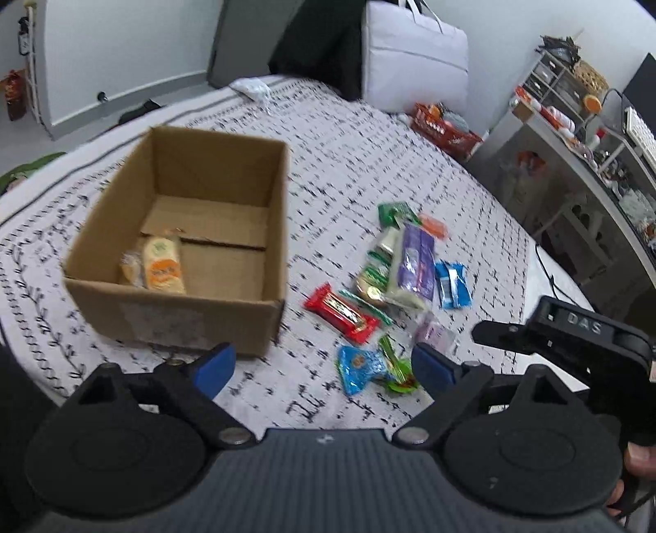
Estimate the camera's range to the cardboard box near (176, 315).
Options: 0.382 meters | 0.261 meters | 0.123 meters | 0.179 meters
0.179 meters
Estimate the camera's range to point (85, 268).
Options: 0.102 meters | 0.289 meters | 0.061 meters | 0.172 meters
0.172 meters
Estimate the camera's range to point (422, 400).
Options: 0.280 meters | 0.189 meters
0.280 meters
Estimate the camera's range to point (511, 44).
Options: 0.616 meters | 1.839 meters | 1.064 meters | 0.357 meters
0.616 meters
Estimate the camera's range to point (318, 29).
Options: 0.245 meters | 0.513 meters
0.513 meters
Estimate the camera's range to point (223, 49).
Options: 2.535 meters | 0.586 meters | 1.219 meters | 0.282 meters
1.219 meters
